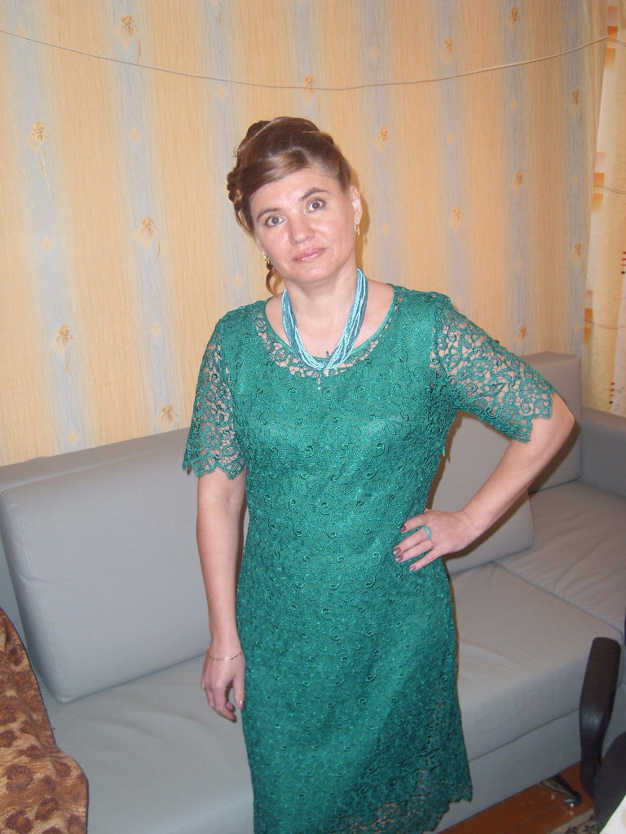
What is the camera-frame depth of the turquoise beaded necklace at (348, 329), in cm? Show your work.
Opposite edges: (360, 269), (307, 366)
Real span across the line of sight ~ 17.2 cm
Span in pixels = sqrt((360 - 307)**2 + (366 - 269)**2) = 111 px
Focal length ~ 840 px
Distance from the camera = focal length * real span / span in pixels = 840 * 17.2 / 111 = 130.2 cm
